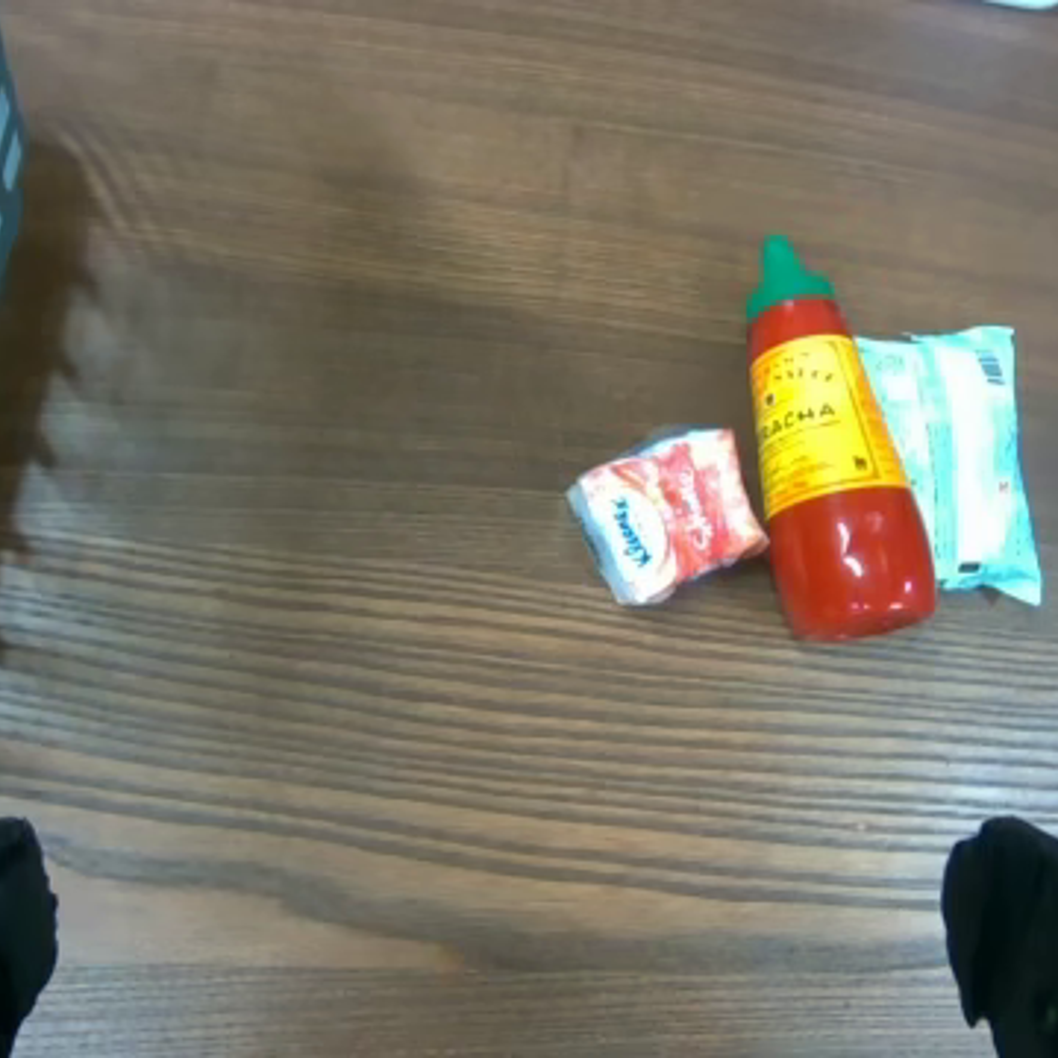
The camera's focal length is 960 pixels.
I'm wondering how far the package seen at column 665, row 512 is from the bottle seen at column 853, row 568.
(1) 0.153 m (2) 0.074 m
2

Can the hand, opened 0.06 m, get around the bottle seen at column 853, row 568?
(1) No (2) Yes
2

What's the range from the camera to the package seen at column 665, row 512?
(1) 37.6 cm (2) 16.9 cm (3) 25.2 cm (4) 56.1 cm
1

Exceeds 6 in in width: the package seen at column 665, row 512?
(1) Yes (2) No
2

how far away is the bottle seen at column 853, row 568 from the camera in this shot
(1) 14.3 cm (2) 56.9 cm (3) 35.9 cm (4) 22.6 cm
3

